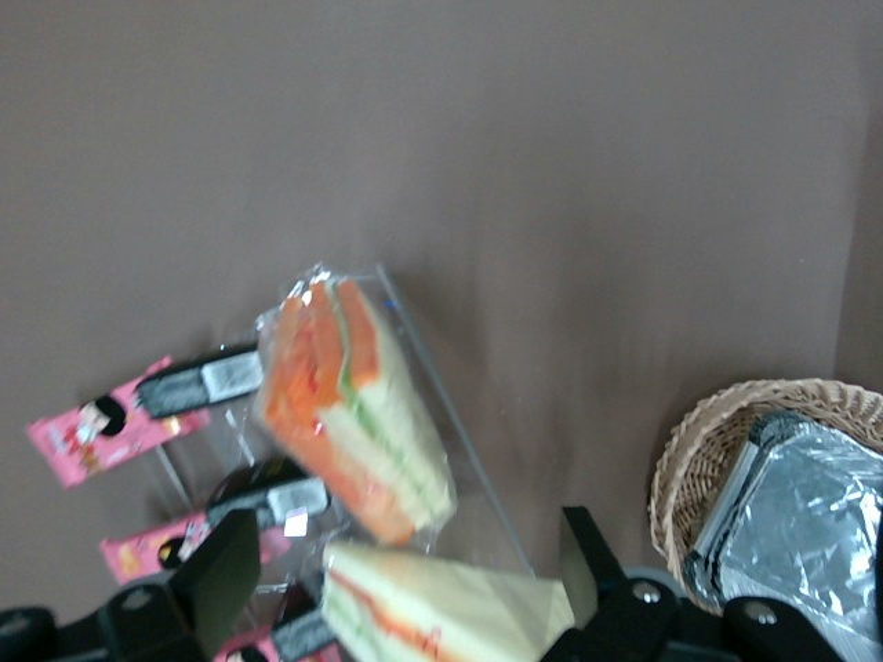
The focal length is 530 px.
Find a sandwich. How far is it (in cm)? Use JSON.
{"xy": [353, 413], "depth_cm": 19.9}
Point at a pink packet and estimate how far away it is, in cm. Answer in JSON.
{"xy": [83, 421], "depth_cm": 37.1}
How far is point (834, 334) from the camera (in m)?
0.467
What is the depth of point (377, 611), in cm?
26.7
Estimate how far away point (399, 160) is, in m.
0.437
